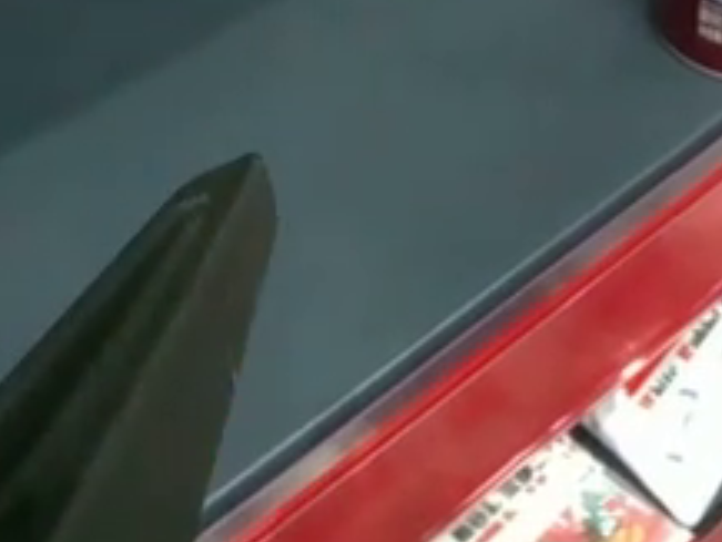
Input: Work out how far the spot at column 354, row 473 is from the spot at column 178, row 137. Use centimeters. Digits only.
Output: 12.4
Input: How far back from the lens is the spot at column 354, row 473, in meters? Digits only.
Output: 0.278
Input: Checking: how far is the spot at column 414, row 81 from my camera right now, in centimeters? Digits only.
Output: 34.1
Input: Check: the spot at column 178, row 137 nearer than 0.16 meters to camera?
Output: no
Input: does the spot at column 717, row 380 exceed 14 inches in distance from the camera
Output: yes
